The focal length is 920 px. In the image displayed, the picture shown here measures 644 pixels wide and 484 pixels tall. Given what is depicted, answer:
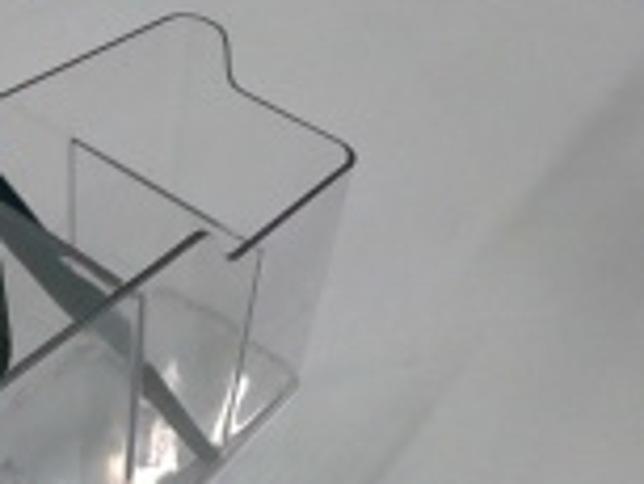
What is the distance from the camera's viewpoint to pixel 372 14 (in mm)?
489

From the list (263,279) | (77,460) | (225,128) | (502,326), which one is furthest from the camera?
(502,326)

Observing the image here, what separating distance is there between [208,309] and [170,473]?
0.053 metres

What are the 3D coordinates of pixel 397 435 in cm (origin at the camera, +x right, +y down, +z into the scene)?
(2.3, 5.9, 27.8)

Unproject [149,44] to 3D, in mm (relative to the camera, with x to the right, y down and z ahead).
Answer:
(-44, -51, 234)

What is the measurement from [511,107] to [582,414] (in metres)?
0.187

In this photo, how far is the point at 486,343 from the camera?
31.5cm

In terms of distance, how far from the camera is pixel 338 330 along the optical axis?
30.7 cm

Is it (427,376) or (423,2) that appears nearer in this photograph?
(427,376)

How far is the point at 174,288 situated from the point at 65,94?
0.068 m

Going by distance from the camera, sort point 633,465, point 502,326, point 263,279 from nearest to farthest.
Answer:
1. point 263,279
2. point 633,465
3. point 502,326

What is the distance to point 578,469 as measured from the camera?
279 mm

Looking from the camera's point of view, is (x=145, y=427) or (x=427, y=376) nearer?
(x=145, y=427)

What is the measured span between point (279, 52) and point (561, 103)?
14.1cm

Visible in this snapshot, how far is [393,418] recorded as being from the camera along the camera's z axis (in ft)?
0.925

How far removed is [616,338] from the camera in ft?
1.074

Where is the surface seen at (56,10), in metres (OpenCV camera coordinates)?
(-0.127, -0.111, 0.437)

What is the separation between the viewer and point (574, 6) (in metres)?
0.541

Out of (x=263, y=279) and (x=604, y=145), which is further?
(x=604, y=145)

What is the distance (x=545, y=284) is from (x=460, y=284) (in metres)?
0.034

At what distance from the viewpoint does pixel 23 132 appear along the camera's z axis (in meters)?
0.211

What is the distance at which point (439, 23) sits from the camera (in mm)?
497
